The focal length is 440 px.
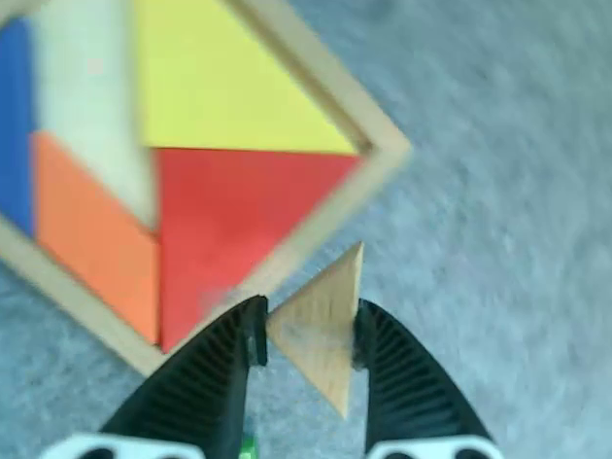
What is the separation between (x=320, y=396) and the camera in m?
0.170

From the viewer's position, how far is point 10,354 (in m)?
0.151

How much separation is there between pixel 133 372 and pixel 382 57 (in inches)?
5.61

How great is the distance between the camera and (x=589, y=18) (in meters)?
0.166

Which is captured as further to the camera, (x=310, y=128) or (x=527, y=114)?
(x=527, y=114)

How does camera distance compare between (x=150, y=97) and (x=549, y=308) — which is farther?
(x=549, y=308)

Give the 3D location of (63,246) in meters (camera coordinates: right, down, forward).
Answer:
(-0.075, 0.005, 0.139)

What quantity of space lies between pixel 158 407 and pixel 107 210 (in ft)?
0.248

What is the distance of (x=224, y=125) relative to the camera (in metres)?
0.142

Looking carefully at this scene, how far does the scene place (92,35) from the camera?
5.49 inches

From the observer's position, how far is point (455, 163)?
0.166 metres

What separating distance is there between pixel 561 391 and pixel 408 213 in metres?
0.106

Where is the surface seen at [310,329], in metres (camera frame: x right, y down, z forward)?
(0.001, 0.027, 0.117)

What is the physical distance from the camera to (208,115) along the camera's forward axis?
0.461ft

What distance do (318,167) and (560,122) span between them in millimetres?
100

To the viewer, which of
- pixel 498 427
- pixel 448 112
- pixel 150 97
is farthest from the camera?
pixel 498 427

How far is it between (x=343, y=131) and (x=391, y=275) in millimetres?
58

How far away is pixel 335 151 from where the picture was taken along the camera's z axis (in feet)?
0.489

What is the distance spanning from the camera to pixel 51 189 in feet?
0.445

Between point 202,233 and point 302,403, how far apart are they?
77 millimetres

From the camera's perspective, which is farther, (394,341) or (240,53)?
(240,53)

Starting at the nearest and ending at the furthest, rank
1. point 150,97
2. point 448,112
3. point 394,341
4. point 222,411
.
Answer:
point 222,411, point 394,341, point 150,97, point 448,112

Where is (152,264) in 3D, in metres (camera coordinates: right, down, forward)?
(-0.050, 0.011, 0.143)
